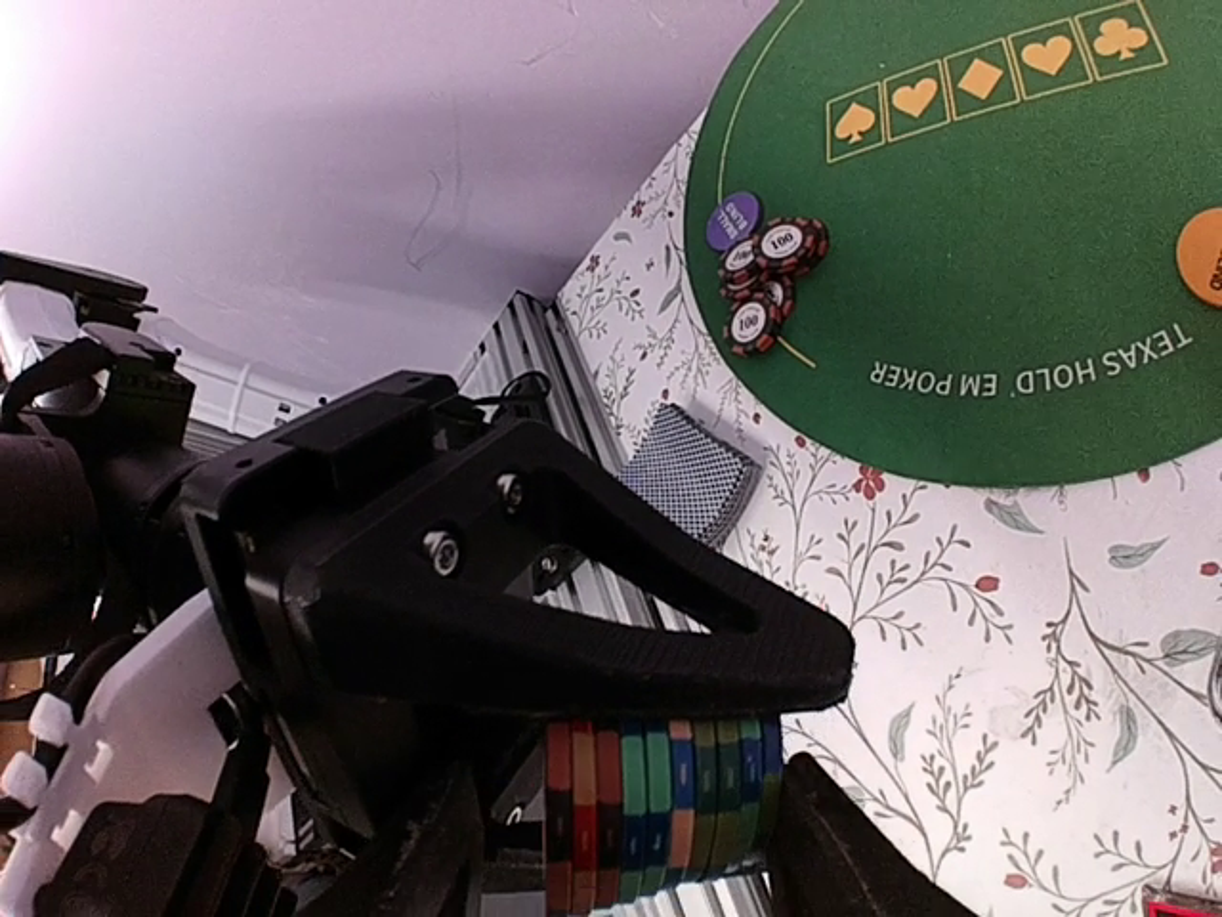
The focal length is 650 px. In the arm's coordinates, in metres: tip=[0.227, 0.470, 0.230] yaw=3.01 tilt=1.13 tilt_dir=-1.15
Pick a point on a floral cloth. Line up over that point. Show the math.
Floral cloth: pixel (1024, 734)
Spot straight below the gripper: (1007, 720)
Gap right in the image ~ 0.007 m
Gap up in the image ~ -0.007 m
Image right, in the arm's axes = (cos(yaw), sin(yaw)) = (cos(3.01), sin(3.01)) = (-0.991, 0.131)
Image up, in the arm's axes = (-sin(yaw), cos(yaw)) = (-0.131, -0.991)
Move = gap right * image right + gap up * image up = 0.007 * (-0.991, 0.131) + (-0.007) * (-0.131, -0.991) = (-0.006, 0.008) m
Target = tip + move = (0.227, 0.470) + (-0.006, 0.008) = (0.221, 0.478) m
Length of the move = sqrt((-0.006)**2 + 0.008**2) = 0.010 m
Lined up to begin with (within 0.02 m)? 0.010 < 0.02, so yes
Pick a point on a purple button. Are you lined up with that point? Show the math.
Purple button: pixel (736, 218)
Spot straight below the gripper: (1007, 720)
Gap right in the image ~ -0.096 m
Gap up in the image ~ 0.333 m
Image right, in the arm's axes = (cos(yaw), sin(yaw)) = (cos(3.01), sin(3.01)) = (-0.991, 0.131)
Image up, in the arm's axes = (-sin(yaw), cos(yaw)) = (-0.131, -0.991)
Move = gap right * image right + gap up * image up = -0.096 * (-0.991, 0.131) + 0.333 * (-0.131, -0.991) = (0.052, -0.343) m
Target = tip + move = (0.227, 0.470) + (0.052, -0.343) = (0.279, 0.127) m
Length of the move = sqrt(0.052**2 + (-0.343)**2) = 0.347 m
Lined up (within 0.02 m)? 0.347 >= 0.02, so no
